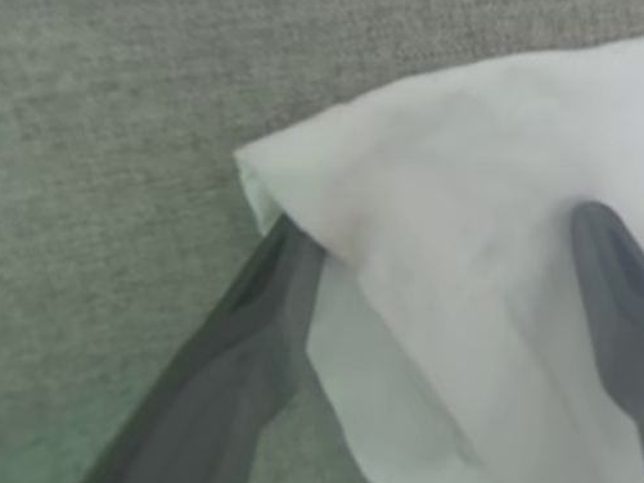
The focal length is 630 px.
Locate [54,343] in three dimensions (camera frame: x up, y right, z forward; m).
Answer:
(-0.013, -0.035, 0.096)

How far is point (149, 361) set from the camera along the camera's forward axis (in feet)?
0.32

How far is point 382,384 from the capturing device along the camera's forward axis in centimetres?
10.0

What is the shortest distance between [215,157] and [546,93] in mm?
49

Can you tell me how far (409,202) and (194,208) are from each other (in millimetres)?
30

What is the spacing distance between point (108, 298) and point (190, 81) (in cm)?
3.2

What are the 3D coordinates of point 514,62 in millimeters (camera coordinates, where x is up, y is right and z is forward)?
(26, 28, 88)

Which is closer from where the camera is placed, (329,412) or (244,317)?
(244,317)

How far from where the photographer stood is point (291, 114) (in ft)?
0.29

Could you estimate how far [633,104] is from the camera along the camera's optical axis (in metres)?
0.09

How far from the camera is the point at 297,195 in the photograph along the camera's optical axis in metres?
0.09

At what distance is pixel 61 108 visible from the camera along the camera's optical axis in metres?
0.09

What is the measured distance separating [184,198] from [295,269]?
18mm

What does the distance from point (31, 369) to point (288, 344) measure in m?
0.04

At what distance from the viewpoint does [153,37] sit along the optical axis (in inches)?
3.44

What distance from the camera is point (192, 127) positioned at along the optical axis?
0.09 m

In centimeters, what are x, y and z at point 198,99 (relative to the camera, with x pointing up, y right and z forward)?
(1.9, -1.6, 8.9)

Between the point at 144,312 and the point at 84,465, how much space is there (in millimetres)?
24

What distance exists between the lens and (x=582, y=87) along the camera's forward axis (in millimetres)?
89
